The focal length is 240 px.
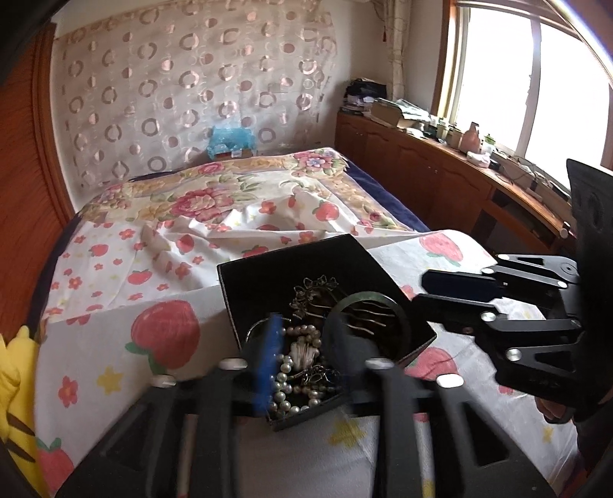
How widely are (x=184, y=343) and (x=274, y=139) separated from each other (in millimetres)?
1948

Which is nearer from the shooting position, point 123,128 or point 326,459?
point 326,459

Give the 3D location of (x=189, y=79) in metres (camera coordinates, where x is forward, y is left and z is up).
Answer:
(1.170, 0.849, 1.317)

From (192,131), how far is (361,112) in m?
1.398

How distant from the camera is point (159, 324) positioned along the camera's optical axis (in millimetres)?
191

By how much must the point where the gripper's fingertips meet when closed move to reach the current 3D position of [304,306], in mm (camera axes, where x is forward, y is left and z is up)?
(84, 1, -8)

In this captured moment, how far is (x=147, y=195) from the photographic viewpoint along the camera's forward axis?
2.957ft

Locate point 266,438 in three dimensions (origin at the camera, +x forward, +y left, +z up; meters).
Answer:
(0.133, 0.029, -0.129)

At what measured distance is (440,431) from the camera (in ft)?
0.160

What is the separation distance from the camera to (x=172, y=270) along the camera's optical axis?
0.560 metres

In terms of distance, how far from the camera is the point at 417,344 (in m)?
0.158

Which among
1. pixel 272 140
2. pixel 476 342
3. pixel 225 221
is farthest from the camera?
pixel 272 140

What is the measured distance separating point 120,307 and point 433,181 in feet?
5.070

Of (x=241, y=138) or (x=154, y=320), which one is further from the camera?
(x=241, y=138)

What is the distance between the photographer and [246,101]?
1511mm

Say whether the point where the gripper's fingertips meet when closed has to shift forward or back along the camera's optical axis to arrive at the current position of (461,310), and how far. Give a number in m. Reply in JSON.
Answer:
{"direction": "back", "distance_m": 0.024}

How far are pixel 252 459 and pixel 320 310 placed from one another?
14.5 cm

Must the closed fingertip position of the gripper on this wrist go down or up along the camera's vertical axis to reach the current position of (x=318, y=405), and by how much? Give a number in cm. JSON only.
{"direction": "down", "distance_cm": 4.2}

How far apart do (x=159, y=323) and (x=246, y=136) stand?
5.961 ft

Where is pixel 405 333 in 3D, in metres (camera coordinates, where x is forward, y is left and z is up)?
(0.167, -0.078, -0.058)

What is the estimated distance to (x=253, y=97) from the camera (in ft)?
4.945

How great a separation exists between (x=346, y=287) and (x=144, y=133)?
6.249 ft

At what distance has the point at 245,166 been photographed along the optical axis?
1121 mm

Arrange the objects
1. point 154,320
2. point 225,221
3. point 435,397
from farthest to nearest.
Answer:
point 225,221 > point 154,320 > point 435,397

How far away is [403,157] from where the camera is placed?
140.6 centimetres

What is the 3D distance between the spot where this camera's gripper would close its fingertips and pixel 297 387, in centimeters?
6.6

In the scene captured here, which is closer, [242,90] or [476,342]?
[476,342]
